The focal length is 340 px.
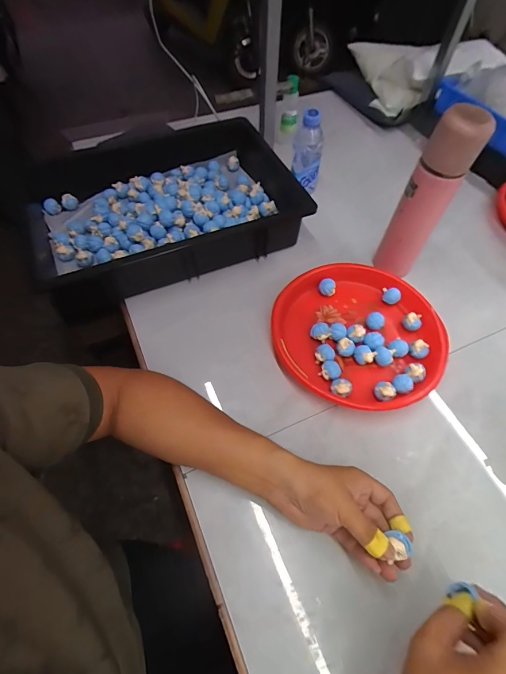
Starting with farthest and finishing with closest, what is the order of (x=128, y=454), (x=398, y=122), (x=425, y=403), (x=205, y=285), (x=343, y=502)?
(x=128, y=454) > (x=398, y=122) > (x=205, y=285) > (x=425, y=403) > (x=343, y=502)

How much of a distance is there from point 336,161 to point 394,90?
0.194m

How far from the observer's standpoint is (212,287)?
0.588 metres

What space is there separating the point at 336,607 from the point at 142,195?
693 mm

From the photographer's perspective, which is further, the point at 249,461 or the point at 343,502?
the point at 249,461

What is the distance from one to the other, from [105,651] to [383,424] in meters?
0.398

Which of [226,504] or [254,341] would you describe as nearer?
[226,504]

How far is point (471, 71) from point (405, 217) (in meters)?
0.511

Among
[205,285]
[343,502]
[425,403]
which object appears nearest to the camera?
[343,502]

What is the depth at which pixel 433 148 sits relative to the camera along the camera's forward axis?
0.433 meters

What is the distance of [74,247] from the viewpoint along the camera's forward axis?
0.595 meters

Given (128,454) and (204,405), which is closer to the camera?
(204,405)

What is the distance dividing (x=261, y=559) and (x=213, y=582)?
59mm

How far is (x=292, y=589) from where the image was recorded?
367mm

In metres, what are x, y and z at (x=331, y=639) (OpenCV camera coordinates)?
(0.080, 0.312, 0.349)

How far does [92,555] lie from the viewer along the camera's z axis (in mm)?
375

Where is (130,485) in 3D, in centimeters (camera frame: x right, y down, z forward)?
(-38.2, 46.1, 105.6)

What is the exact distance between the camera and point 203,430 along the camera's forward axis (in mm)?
394

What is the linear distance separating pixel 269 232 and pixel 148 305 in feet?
0.781

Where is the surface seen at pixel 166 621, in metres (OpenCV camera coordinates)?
(-0.131, 0.430, 0.511)

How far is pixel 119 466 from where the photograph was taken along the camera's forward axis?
1.054 meters

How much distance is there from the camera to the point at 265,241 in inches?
23.00

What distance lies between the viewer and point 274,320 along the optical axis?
520mm
